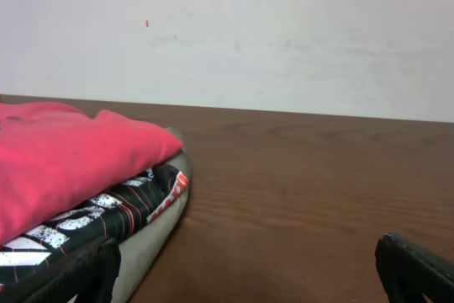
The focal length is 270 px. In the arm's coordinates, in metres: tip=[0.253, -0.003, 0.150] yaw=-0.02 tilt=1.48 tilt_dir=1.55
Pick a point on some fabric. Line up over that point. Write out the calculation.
Fabric: pixel (55, 154)
Spot straight below the gripper: below the image
Offset right in the image ≈ -0.169 m
Offset up in the image ≈ 0.140 m
Image right, in the arm's axes = (cos(yaw), sin(yaw)) = (cos(-0.02), sin(-0.02)) = (1.000, -0.020)
Image up, in the arm's axes = (-sin(yaw), cos(yaw)) = (0.020, 1.000)
Move = offset right · image right + offset up · image up = -0.169 · (1.000, -0.020) + 0.140 · (0.020, 1.000) = (-0.166, 0.143) m
New position = tip + move = (0.253, -0.003) + (-0.166, 0.143) = (0.087, 0.140) m
Distance to move = √((-0.166)² + 0.143²) = 0.219 m
Lined up before the move (within 0.02 m)? 0.219 ≥ 0.02, so no
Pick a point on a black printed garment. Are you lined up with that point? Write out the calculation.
Black printed garment: pixel (117, 213)
Spot straight below the gripper: below the image
Offset right in the image ≈ -0.111 m
Offset up in the image ≈ 0.116 m
Image right, in the arm's axes = (cos(yaw), sin(yaw)) = (cos(-0.02), sin(-0.02)) = (1.000, -0.020)
Image up, in the arm's axes = (-sin(yaw), cos(yaw)) = (0.020, 1.000)
Move = offset right · image right + offset up · image up = -0.111 · (1.000, -0.020) + 0.116 · (0.020, 1.000) = (-0.109, 0.118) m
New position = tip + move = (0.253, -0.003) + (-0.109, 0.118) = (0.144, 0.115) m
Distance to move = √((-0.109)² + 0.118²) = 0.161 m
Lined up (within 0.02 m)? 0.161 ≥ 0.02, so no
